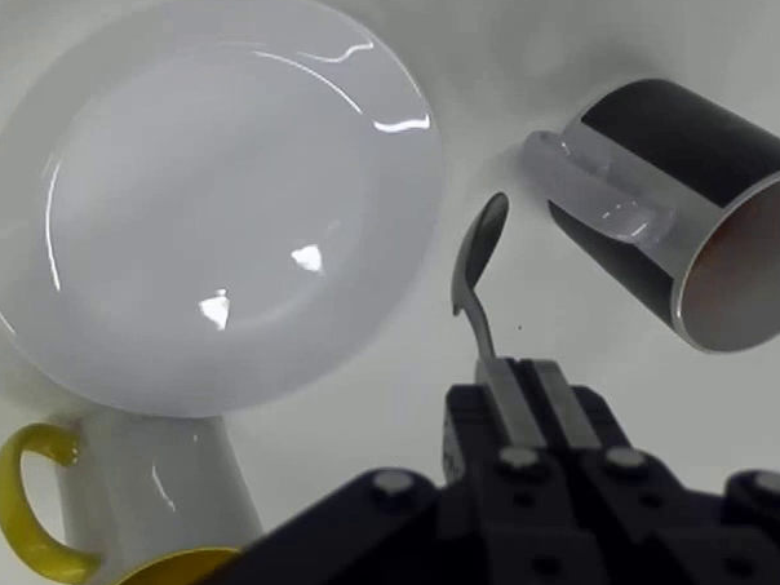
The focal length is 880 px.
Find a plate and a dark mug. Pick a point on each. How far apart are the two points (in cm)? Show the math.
Plate: at (203, 221), depth ≈ 36.4 cm
Dark mug: at (688, 200), depth ≈ 34.0 cm
Difference in the image plane ≈ 19.1 cm
Depth difference = 36.4 − 34.0 = 2.4 cm
Total distance = √(difference in the image plane² + depth difference²) = √(19.1² + 2.4²) = 19.3 cm
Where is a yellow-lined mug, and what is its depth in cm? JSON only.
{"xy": [158, 491], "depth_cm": 36.1}
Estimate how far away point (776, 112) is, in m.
0.45
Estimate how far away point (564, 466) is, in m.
0.13
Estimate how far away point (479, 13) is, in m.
0.36
